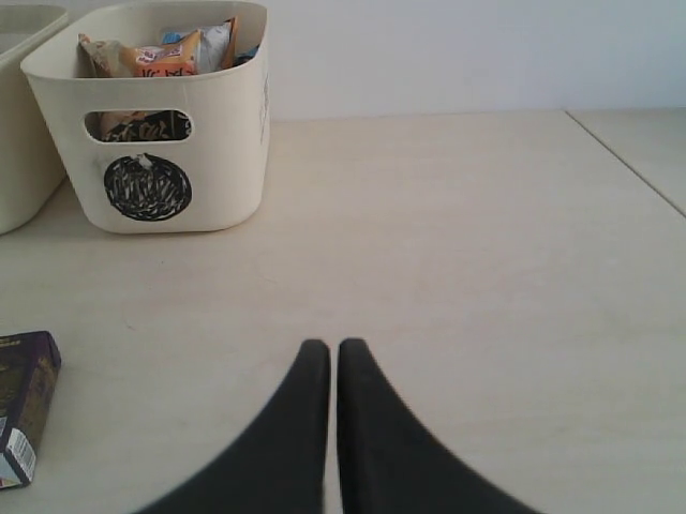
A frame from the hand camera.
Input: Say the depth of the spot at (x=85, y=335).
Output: 36.3 cm
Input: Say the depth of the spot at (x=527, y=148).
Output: 59.7 cm
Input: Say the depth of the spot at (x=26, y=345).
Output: 31.6 cm
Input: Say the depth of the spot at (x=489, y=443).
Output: 29.5 cm
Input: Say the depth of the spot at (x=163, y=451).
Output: 29.3 cm
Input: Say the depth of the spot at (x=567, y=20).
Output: 61.7 cm
